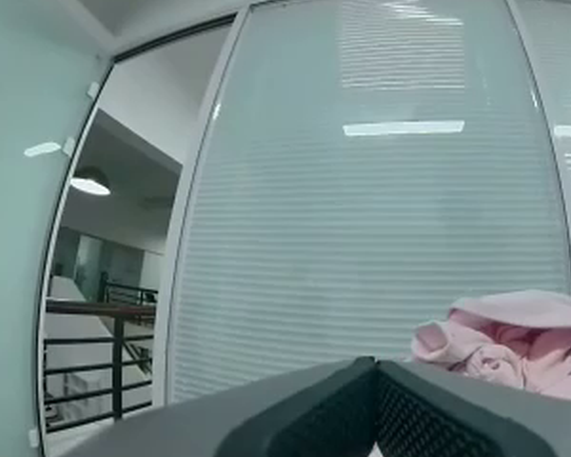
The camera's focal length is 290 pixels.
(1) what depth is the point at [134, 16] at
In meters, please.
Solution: 1.69
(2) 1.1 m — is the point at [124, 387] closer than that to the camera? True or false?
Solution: False
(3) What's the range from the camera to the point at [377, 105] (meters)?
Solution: 0.81
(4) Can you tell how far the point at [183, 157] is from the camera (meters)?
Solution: 2.60
